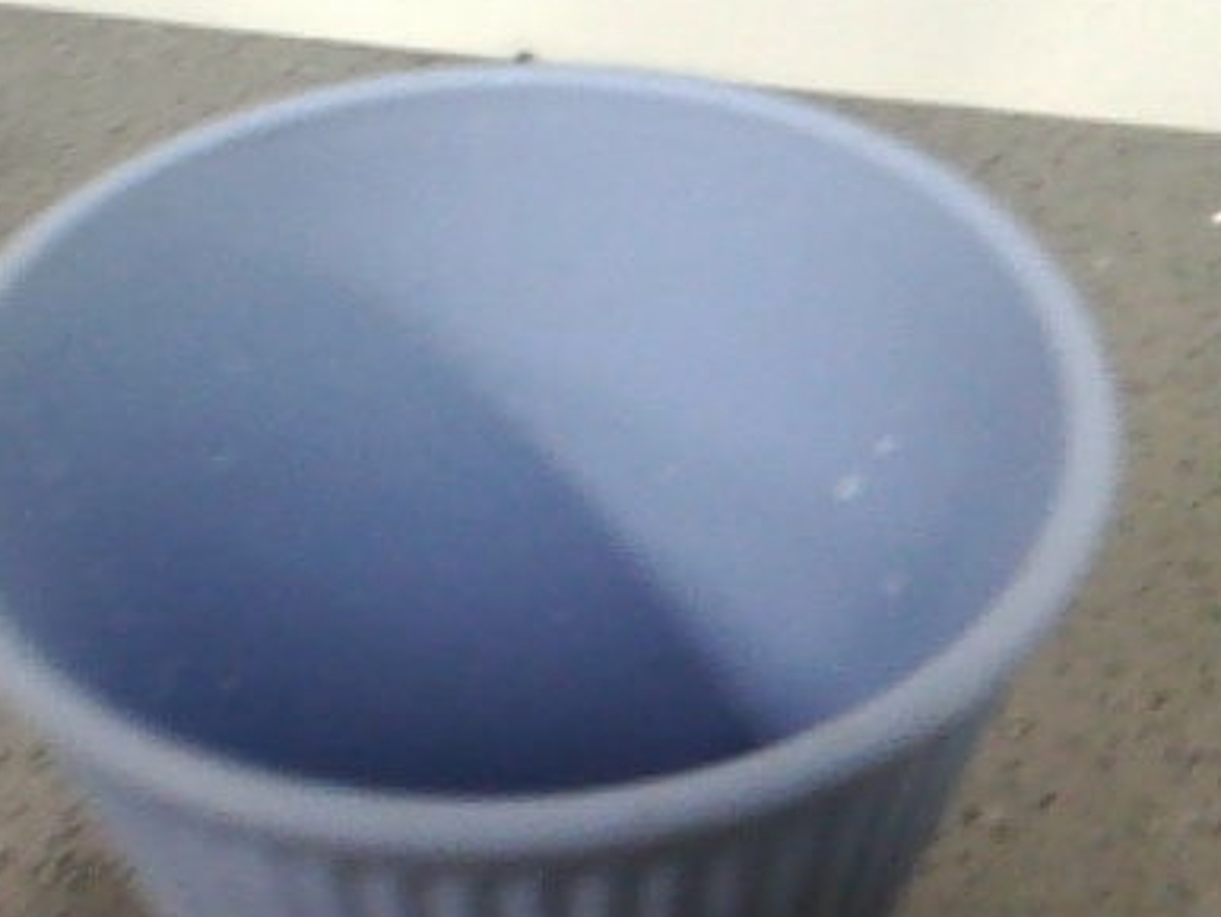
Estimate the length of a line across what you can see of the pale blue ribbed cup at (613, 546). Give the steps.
Actual size: about 7.9 cm
Opposite edges: (147, 891), (1030, 239)
Size in pixels = sqrt((1030 - 147)^2 + (891 - 239)^2) = 1098 px
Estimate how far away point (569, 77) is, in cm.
13.5
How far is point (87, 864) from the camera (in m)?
0.215
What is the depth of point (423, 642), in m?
0.163
